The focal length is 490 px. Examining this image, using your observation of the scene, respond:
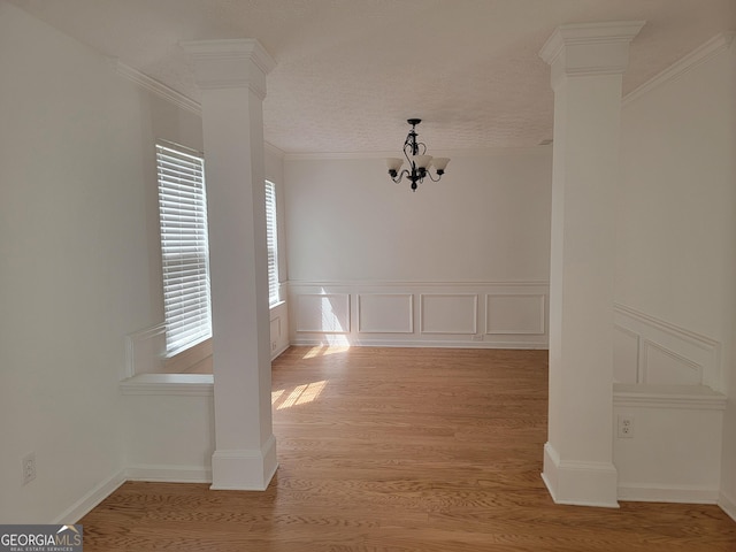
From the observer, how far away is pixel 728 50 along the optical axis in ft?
8.66

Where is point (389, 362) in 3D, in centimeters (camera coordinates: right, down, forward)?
(25, 103, 584)

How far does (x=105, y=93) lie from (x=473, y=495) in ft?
10.6

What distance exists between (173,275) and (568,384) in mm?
2855

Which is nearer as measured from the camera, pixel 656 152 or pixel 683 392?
pixel 683 392

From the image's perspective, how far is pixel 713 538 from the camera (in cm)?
243

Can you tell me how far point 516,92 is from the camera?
3.67 metres

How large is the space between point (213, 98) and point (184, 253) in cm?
150

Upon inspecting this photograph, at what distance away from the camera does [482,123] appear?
15.6 feet

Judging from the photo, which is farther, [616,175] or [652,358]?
[652,358]

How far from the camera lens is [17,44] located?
2279 mm

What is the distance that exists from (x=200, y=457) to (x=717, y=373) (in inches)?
121

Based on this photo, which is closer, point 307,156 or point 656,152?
point 656,152

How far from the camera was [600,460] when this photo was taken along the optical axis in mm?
2744

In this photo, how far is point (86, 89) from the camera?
2775 millimetres

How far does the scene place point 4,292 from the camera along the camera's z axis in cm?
220

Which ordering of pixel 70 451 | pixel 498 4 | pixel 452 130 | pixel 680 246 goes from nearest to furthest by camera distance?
1. pixel 498 4
2. pixel 70 451
3. pixel 680 246
4. pixel 452 130

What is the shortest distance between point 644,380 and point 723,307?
1123mm

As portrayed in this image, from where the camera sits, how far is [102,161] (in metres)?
2.90

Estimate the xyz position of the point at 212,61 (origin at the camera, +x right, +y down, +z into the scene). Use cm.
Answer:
(-86, -119, 273)

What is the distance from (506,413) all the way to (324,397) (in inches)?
65.1

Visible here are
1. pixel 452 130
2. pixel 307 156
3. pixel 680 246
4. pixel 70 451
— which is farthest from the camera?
pixel 307 156

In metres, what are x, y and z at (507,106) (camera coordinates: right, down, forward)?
(1.16, -1.41, 4.08)
